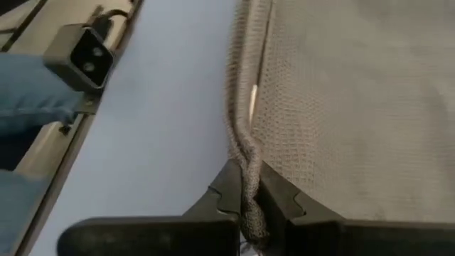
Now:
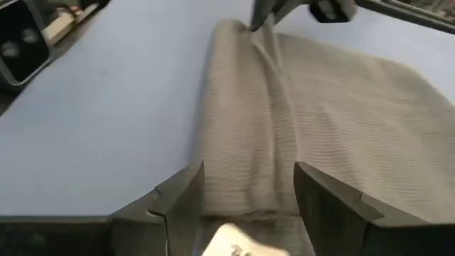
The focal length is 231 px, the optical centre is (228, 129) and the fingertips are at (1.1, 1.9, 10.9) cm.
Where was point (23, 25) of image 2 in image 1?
[92, 46]
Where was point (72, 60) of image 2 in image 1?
[129, 60]
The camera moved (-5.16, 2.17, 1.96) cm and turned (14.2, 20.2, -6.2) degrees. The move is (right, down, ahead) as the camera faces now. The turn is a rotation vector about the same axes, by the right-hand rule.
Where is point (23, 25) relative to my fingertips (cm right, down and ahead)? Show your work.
Match in image 1: (92, 46)
Lens distortion: small
Corrected for the turn = (92, 46) rotated by (-14.2, -20.2, 6.2) degrees = (-24, 68)
Disparity in x = -24 - 23 = -47 px
Pixels from centre = -24 - 228 = -252 px
Depth = (focal length · move right - pixels from centre · move ahead) / disparity = (231 · (-5.16) - (-252) · 1.96) / (-47) = (-1191.96 - (-493.92)) / (-47) = -698.04 / (-47) = 14.9 cm
Right of the camera ≈ -13.4 cm
Down from the camera ≈ -6.7 cm
From the fingertips = (right, down, depth) - fingertips = (-13.4, -6.7, 14.9) - (1.1, 1.9, 10.9) = (-14.5, -8.6, 4.0) cm
Between the fingers? no
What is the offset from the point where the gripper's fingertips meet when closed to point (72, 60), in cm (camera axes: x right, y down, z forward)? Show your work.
Match in image 1: (129, 60)
Lens distortion: small
Corrected for the turn = (129, 60) rotated by (-14.2, -20.2, 6.2) degrees = (27, 93)
Disparity in x = 27 - 72 = -45 px
Pixels from centre = 27 - 228 = -201 px
Depth = (focal length · move right - pixels from centre · move ahead) / disparity = (231 · (-5.16) - (-201) · 1.96) / (-45) = (-1191.96 - (-393.96)) / (-45) = -798 / (-45) = 17.7 cm
Right of the camera = (x - centre x) · depth / focal length = (72 - 228) · 17.7 / 231 = -12.0 cm
Down from the camera = (y - centre y) · depth / focal length = (60 - 129) · 17.7 / 231 = -5.3 cm
From the fingertips = (right, down, depth) - fingertips = (-12.0, -5.3, 17.7) - (1.1, 1.9, 10.9) = (-13.1, -7.2, 6.8) cm
Between the fingers? no
